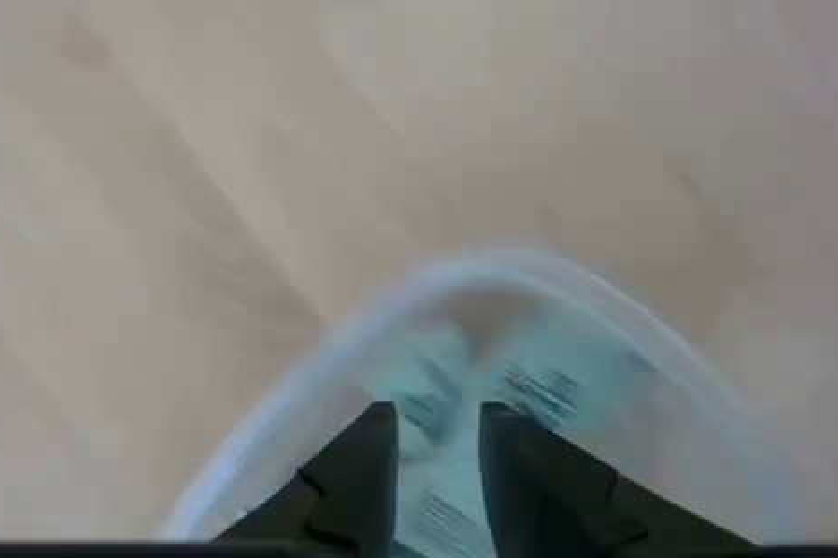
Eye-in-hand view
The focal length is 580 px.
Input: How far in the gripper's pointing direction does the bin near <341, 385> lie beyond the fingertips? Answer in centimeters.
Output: Looks like 5.5 centimeters.
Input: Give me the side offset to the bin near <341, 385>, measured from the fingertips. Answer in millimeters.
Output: That's 22 millimeters to the left.
